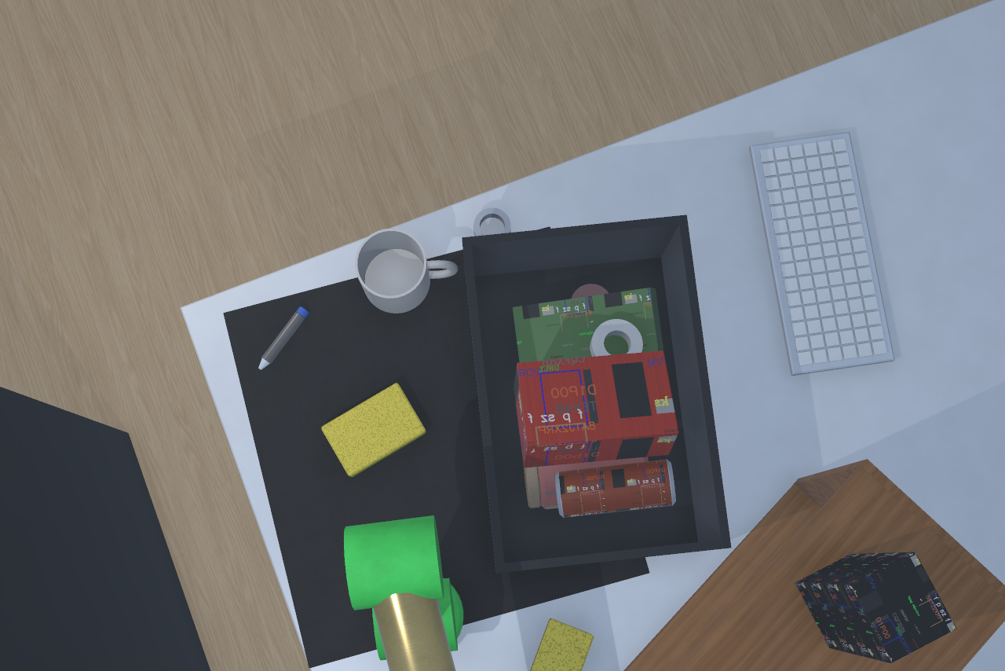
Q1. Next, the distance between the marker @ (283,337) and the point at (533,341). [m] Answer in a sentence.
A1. The vector from the marker @ (283,337) to the point at (533,341) has a length of 0.31 metres.

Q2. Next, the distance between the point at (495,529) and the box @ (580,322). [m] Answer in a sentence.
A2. The vector from the point at (495,529) to the box @ (580,322) has a length of 0.29 metres.

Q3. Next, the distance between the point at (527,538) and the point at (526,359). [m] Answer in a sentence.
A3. The vector from the point at (527,538) to the point at (526,359) has a length of 0.22 metres.

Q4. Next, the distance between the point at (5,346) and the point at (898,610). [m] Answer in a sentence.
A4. The vector from the point at (5,346) to the point at (898,610) has a length of 1.78 metres.

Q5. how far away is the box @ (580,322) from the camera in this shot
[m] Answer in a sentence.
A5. The box @ (580,322) is at a depth of 1.59 metres.

